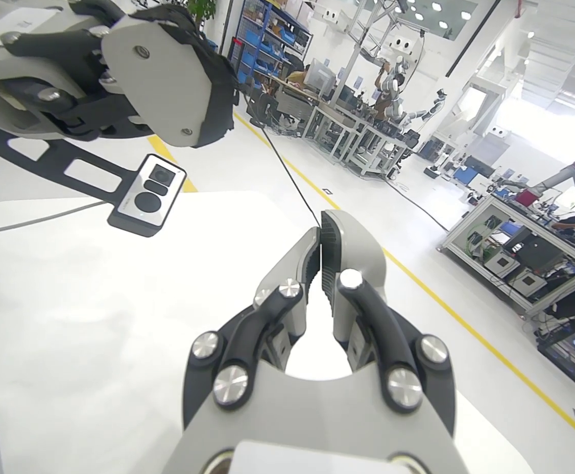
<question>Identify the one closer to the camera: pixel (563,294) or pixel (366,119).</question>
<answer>Pixel (563,294)</answer>
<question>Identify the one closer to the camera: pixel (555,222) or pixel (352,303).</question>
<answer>Pixel (352,303)</answer>
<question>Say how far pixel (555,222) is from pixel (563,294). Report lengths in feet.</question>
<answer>3.1 ft</answer>
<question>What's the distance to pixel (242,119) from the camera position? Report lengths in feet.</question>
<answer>11.9 ft</answer>
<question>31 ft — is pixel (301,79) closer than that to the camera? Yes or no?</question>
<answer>Yes</answer>
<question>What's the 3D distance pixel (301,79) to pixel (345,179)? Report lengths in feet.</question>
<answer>6.5 ft</answer>
